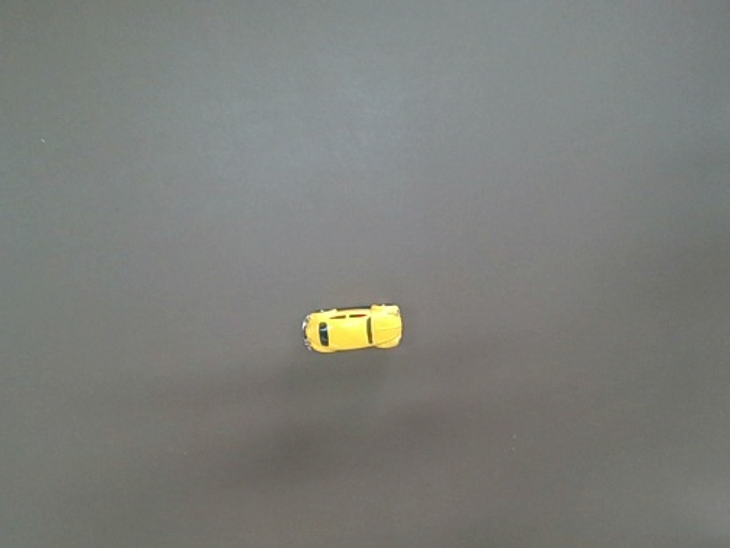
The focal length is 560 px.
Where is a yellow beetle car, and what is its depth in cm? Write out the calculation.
Position in the image: (371, 325)
Edges: (303, 331), (401, 325)
Apparent size = √((401 − 303)² + (331 − 325)²) = 98 px
Actual size ≈ 10.8 cm
Distance = focal length × actual size / apparent size = 560 × 10.8 / 98 = 61.7 cm
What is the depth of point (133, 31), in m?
0.560
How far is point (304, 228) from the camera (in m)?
0.609
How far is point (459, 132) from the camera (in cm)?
59.3
